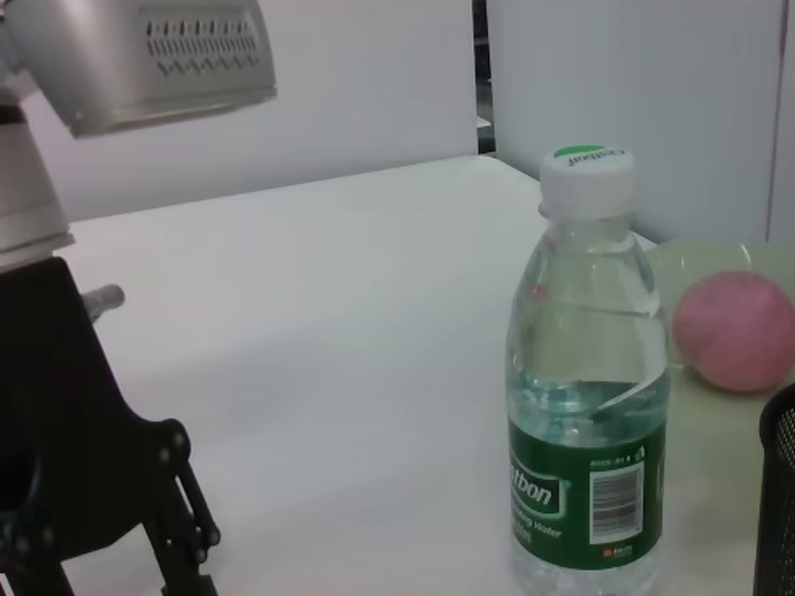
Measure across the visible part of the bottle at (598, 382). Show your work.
True span ≈ 5.7 cm
Edge pixels: (506, 382), (668, 382)
Apparent span = 668 − 506 = 162 px
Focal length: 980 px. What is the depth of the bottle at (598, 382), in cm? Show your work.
Distance = focal length × true span / apparent span = 980 × 5.7 / 162 = 34.5 cm
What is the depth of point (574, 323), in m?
0.332
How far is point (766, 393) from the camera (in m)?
0.520
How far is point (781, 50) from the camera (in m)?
0.580
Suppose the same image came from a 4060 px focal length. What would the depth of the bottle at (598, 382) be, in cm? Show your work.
Distance = focal length × true span / apparent span = 4060 × 5.7 / 162 = 142.9 cm
